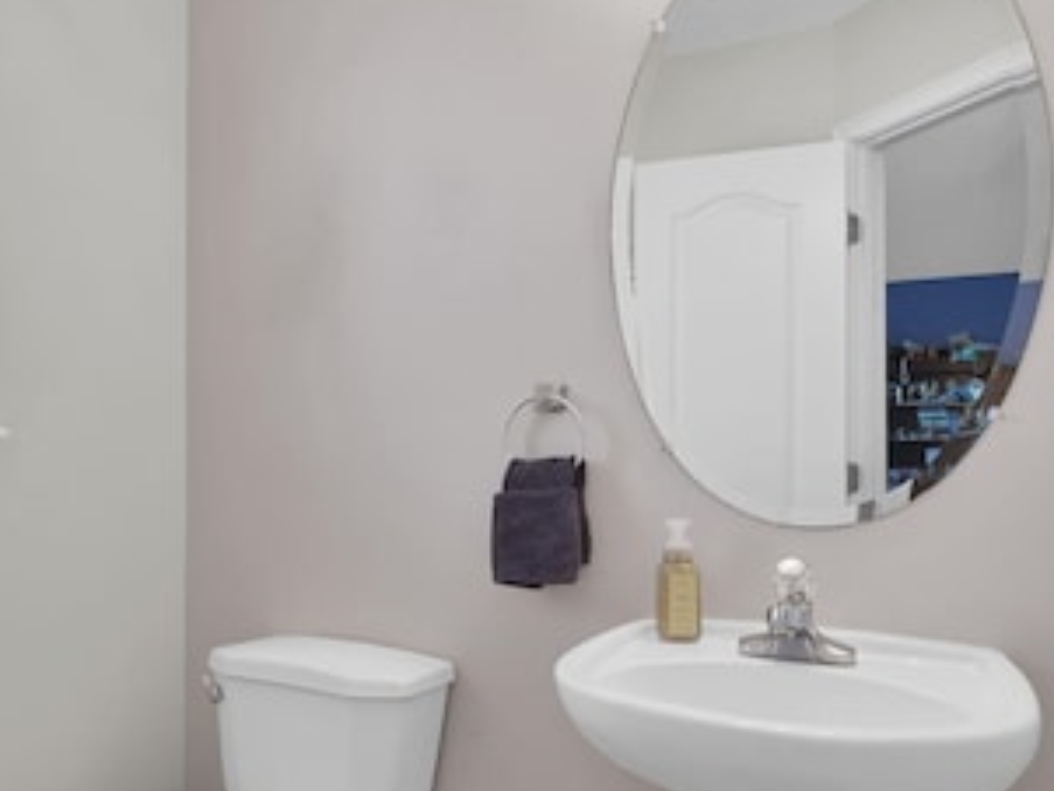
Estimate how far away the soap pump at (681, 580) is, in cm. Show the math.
Edge pixels: (678, 518), (678, 643)
Real span ≈ 18.6 cm
Apparent span = 643 - 518 = 125 px
Focal length ≈ 990 px
Depth = focal length × real span / apparent span = 990 × 18.6 / 125 = 147.3 cm
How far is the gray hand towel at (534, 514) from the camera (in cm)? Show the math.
Edge pixels: (542, 456), (542, 589)
Real span ≈ 21.7 cm
Apparent span = 589 - 456 = 133 px
Depth = focal length × real span / apparent span = 990 × 21.7 / 133 = 161.5 cm
